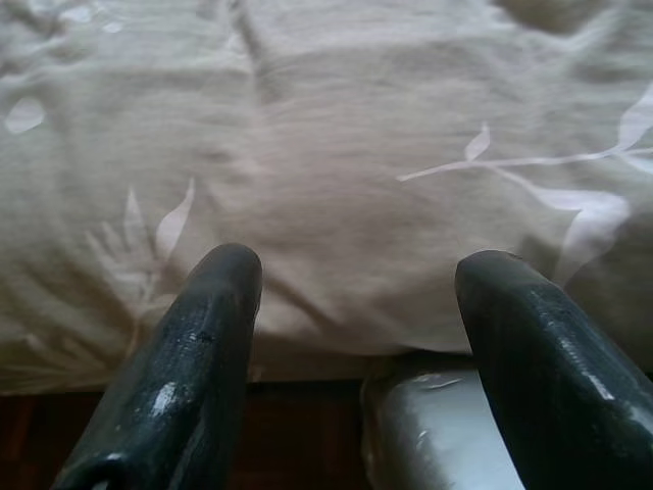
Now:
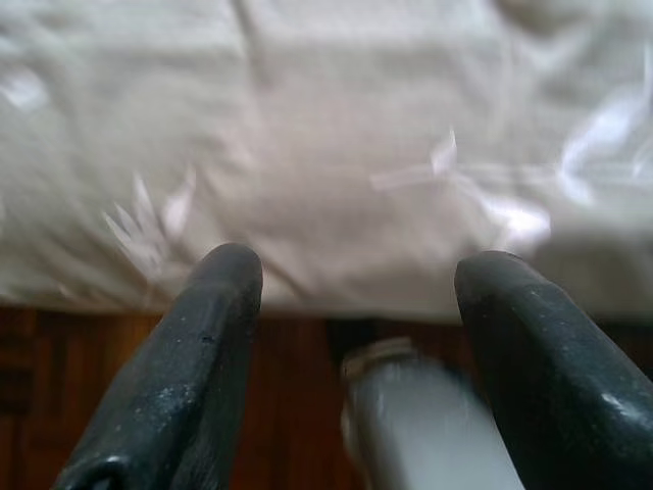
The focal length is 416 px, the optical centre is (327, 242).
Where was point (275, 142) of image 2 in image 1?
[286, 148]
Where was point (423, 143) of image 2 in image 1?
[453, 137]
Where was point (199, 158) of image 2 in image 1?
[201, 170]
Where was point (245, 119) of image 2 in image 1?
[252, 128]
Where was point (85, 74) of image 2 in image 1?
[85, 96]
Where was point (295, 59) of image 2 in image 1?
[305, 69]
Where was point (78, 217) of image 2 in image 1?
[58, 243]
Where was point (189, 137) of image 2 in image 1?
[190, 149]
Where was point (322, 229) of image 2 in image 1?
[344, 239]
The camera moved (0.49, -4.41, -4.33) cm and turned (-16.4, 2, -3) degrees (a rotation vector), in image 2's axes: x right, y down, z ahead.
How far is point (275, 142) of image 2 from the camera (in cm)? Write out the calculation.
Same point in image 1: (286, 148)
Lens distortion: small
With the camera's turn undone = (286, 148) rotated by (16.4, -2, 3) degrees = (274, 7)
Shift in y = 7 - 142 = -135 px
Pixels from centre = 7 - 242 = -235 px
Depth = (focal length * move down - pixels from centre * move ahead) / shift = (416 * (-4.41) - (-235) * (-4.33)) / (-135) = (-1834.56 - 1017.55) / (-135) = -2852.11 / (-135) = 21.1 cm
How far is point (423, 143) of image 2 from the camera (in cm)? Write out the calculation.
Same point in image 1: (453, 137)
Lens distortion: small
With the camera's turn undone = (453, 137) rotated by (16.4, -2, 3) degrees = (461, 6)
Shift in y = 6 - 143 = -137 px
Pixels from centre = 6 - 242 = -236 px
Depth = (focal length * move down - pixels from centre * move ahead) / shift = (416 * (-4.41) - (-236) * (-4.33)) / (-137) = (-1834.56 - 1021.88) / (-137) = -2856.44 / (-137) = 20.8 cm
